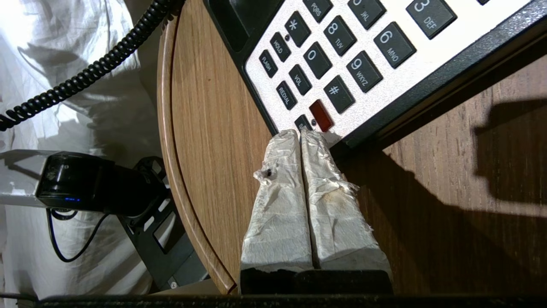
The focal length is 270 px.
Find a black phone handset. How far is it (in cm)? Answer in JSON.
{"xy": [107, 63], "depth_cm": 27.4}
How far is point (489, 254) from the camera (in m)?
0.127
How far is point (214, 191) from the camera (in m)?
0.257
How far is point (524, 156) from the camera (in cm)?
11.6
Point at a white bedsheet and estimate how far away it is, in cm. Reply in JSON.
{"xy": [60, 33], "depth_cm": 38.0}
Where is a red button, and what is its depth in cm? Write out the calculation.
Pixel: (318, 110)
Opposite edges: (313, 102), (328, 129)
Apparent span = sqrt((328 - 313)^2 + (129 - 102)^2) = 31 px
Actual span: about 1.5 cm
Depth = focal length * actual span / apparent span = 270 * 1.5 / 31 = 13.1 cm
